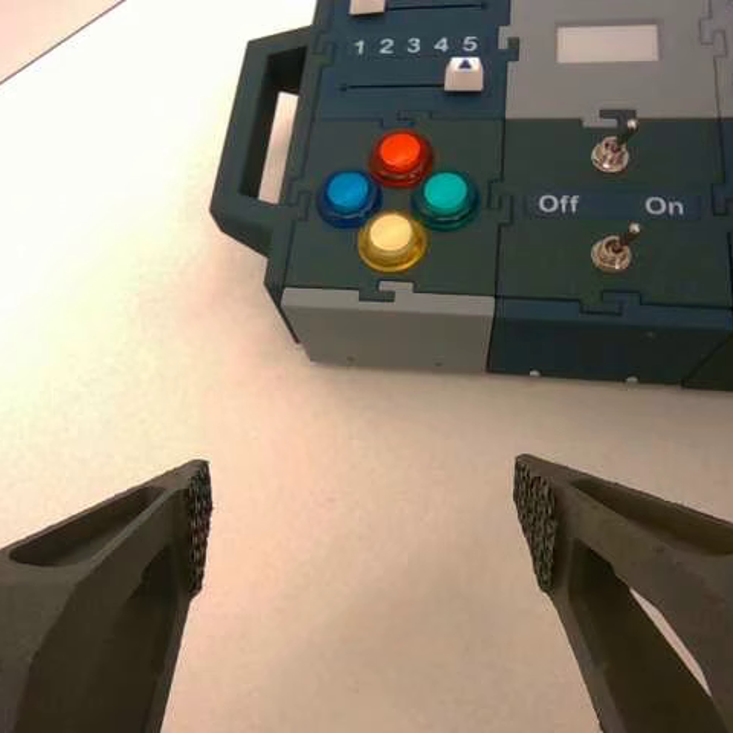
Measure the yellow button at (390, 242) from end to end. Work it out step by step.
Physical size ≈ 3.2 cm
Opposite edges: (359, 242), (426, 242)
Size in pixels = 426 - 359 = 67 px
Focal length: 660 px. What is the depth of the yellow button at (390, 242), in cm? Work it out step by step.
Distance = focal length * physical size / size in pixels = 660 * 3.2 / 67 = 31.5 cm
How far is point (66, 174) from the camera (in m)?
0.486
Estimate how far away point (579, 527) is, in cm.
11.6
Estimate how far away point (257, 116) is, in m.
0.365
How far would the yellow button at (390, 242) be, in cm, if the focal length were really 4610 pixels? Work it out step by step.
Distance = focal length * physical size / size in pixels = 4610 * 3.2 / 67 = 220.2 cm
